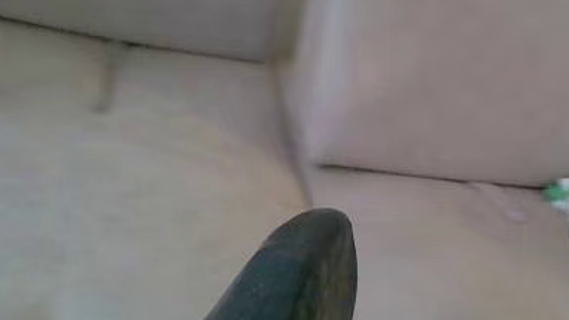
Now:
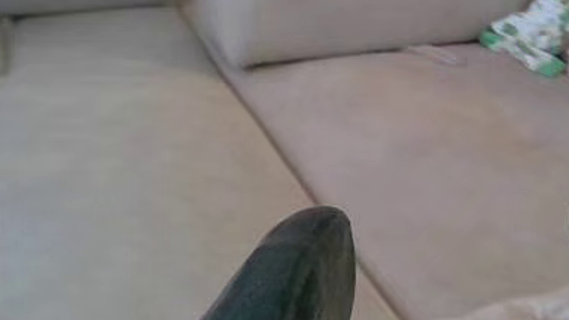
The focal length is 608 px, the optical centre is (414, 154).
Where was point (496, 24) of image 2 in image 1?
[564, 181]
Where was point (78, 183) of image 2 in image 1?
[142, 272]
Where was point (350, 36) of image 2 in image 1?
[424, 160]
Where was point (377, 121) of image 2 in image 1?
[427, 266]
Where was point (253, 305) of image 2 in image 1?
on the gripper
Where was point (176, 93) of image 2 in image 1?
[250, 178]
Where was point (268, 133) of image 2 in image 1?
hidden
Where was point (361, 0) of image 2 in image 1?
[445, 131]
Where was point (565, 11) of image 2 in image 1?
out of view
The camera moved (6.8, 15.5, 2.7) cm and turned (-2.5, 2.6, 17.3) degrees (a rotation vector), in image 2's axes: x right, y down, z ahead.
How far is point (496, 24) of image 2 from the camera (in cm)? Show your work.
Match in image 1: (564, 181)
Lens distortion: small
Without the rotation = (564, 181) rotated by (2.5, -2.6, -17.3) degrees = (533, 113)
Parallax in y = 113 − 24 = 89 px
Pixels from centre = 113 − 154 = -41 px
Depth = (focal length × move down − pixels from centre × move ahead) / parallax = (608 × 15.5 − (-41) × 2.7) / 89 = (9424 − (-110.7)) / 89 = 9534.7 / 89 = 107.1 cm
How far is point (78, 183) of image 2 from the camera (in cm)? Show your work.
Match in image 1: (142, 272)
Lens distortion: small
Without the rotation = (142, 272) rotated by (2.5, -2.6, -17.3) degrees = (156, 327)
Parallax in y = 327 − 183 = 144 px
Pixels from centre = 327 − 154 = 173 px
Depth = (focal length × move down − pixels from centre × move ahead) / parallax = (608 × 15.5 − 173 × 2.7) / 144 = (9424 − 467.1) / 144 = 8956.9 / 144 = 62.2 cm
